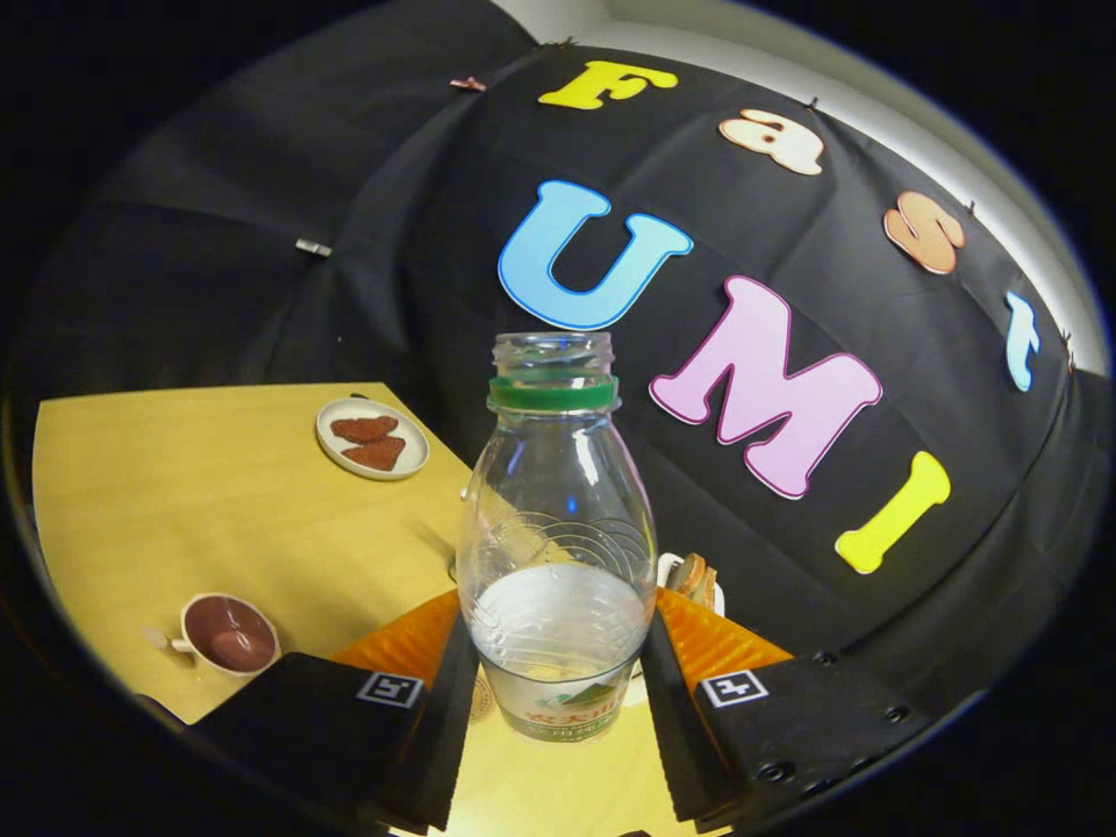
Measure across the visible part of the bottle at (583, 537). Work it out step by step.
True span ≈ 5.3 cm
Endpoints: (460, 537), (655, 537)
Span in the image = 655 - 460 = 195 px
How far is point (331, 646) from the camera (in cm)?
27.6
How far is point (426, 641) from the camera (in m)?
0.094
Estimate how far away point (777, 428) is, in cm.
56.1
